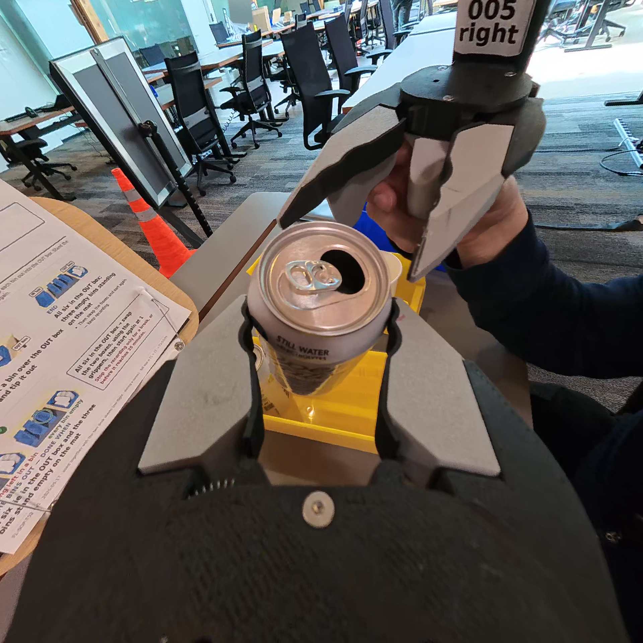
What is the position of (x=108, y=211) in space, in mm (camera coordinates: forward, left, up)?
(2930, 2311, 1191)

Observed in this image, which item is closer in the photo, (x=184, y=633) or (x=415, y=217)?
(x=184, y=633)

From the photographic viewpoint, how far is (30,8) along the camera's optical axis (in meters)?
4.29

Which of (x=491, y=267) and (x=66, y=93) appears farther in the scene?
(x=66, y=93)

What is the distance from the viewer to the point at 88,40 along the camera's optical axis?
4.95 metres

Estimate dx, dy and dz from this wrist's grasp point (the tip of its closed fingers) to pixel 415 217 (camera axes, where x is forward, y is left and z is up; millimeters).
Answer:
(44, -69, 61)

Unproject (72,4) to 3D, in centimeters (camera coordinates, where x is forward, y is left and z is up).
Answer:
(382.1, 352.7, 448.5)

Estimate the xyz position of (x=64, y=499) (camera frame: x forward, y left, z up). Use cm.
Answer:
(5.4, 5.2, -3.6)

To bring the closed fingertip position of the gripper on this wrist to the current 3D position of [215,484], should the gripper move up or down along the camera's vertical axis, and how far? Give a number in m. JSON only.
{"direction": "down", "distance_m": 0.055}

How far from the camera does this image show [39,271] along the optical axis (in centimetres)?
29.2

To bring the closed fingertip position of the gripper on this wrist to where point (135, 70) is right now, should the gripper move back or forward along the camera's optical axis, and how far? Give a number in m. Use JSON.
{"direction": "forward", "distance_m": 0.538}

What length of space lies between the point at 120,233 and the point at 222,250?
255.5 centimetres

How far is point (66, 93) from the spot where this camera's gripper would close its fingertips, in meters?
0.80

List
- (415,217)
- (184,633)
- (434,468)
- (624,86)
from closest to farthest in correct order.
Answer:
(184,633)
(434,468)
(415,217)
(624,86)

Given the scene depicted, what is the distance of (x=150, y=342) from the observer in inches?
13.99

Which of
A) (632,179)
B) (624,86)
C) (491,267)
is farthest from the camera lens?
(624,86)

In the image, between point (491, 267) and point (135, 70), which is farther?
point (135, 70)

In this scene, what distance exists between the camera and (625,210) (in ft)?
5.58

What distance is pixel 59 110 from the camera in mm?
2973

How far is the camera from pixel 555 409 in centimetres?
47.5

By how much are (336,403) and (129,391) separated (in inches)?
10.57

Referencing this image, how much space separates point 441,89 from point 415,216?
7.0cm

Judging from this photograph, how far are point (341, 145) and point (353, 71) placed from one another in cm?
261.6

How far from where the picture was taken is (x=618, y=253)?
4.909 feet

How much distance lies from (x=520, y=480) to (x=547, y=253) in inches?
12.51

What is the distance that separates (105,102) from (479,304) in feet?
2.91

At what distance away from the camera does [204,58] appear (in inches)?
126.50
